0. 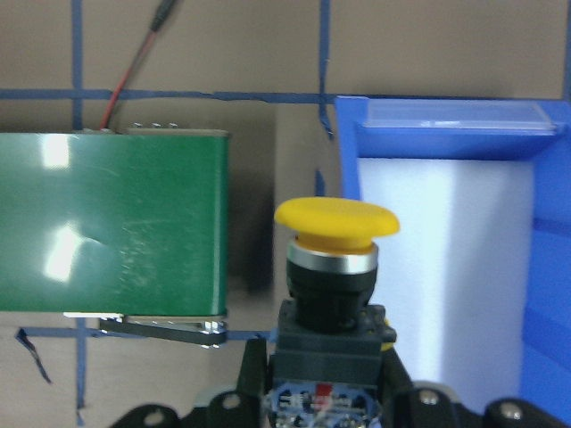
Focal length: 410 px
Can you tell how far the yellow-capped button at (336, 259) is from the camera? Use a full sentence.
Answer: The yellow-capped button at (336, 259) sits 136 millimetres from the camera.
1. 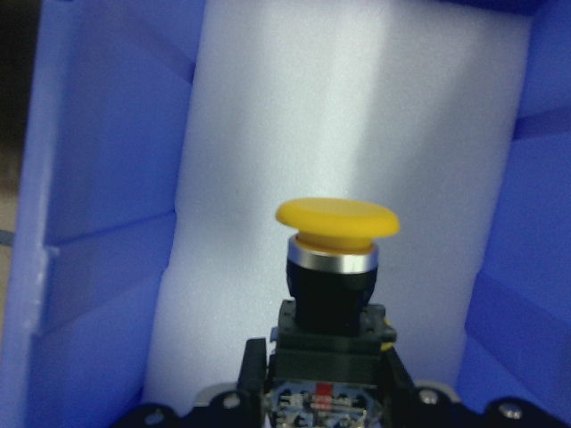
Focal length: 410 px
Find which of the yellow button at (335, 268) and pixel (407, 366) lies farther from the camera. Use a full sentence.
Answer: Out of the yellow button at (335, 268) and pixel (407, 366), the one further from the camera is pixel (407, 366).
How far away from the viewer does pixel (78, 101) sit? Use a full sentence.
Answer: Pixel (78, 101) is at a depth of 132 millimetres.
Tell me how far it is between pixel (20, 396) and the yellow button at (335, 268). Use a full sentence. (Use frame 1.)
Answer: Measured point to point, pixel (20, 396) and the yellow button at (335, 268) are 111 millimetres apart.
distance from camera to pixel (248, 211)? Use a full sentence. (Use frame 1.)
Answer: Pixel (248, 211) appears at a camera distance of 234 millimetres.
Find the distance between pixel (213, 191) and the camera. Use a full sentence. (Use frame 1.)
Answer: The z-distance from the camera to pixel (213, 191) is 235 millimetres.
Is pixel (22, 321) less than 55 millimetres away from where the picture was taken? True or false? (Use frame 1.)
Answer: False.
